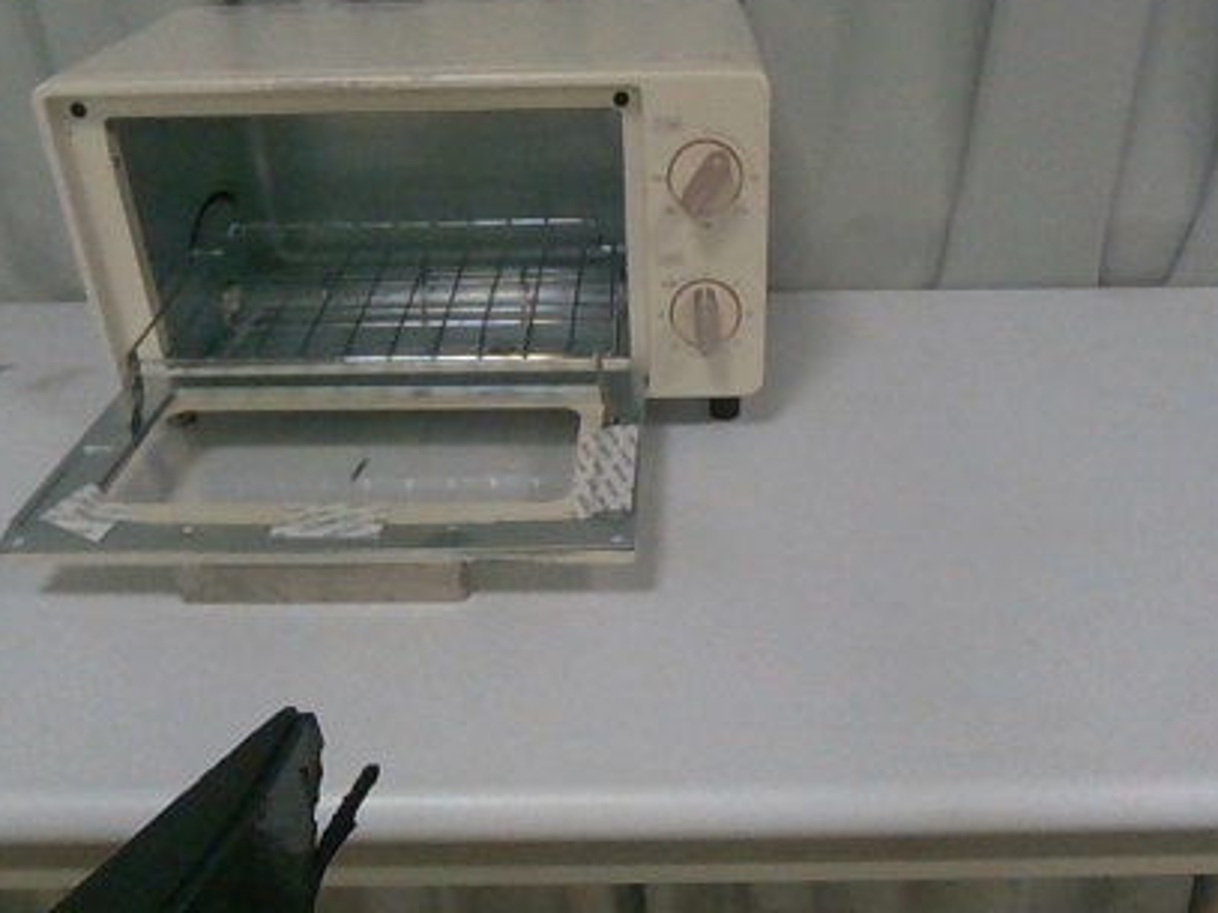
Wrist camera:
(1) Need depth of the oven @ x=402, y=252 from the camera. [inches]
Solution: 29.7 in or so.
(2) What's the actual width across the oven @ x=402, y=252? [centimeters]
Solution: It measures about 34.7 cm.
